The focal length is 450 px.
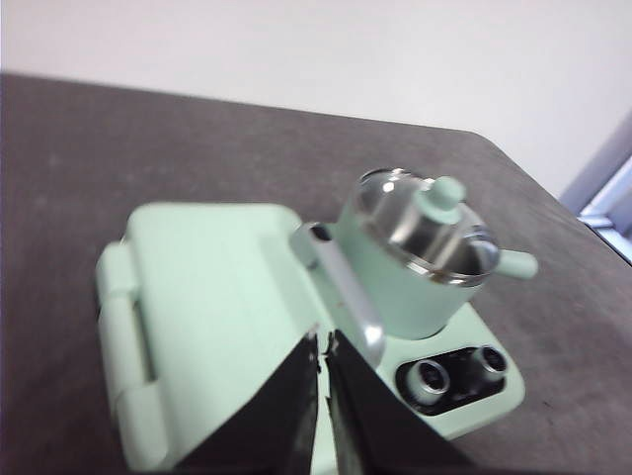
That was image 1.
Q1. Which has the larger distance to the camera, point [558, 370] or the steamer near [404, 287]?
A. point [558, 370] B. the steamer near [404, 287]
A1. A.

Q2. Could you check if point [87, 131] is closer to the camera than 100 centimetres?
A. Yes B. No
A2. A.

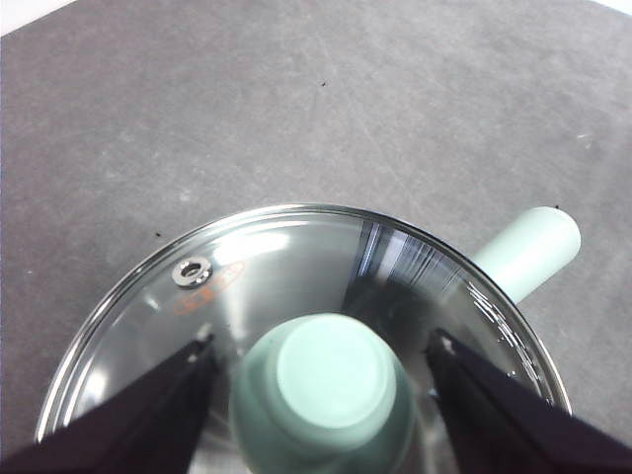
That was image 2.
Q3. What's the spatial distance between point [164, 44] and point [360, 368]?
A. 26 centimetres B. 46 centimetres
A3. B.

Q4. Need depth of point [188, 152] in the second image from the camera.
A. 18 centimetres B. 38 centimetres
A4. B.

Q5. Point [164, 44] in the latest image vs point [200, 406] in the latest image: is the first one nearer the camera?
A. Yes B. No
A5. B.

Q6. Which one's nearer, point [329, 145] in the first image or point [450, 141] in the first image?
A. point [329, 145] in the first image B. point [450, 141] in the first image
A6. A.

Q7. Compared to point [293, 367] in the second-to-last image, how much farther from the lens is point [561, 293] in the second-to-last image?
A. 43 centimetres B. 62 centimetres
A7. B.

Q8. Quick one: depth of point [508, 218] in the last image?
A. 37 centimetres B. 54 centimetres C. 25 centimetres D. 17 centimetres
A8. A.

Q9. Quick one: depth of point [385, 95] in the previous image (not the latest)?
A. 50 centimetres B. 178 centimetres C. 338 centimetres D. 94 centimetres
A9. D.

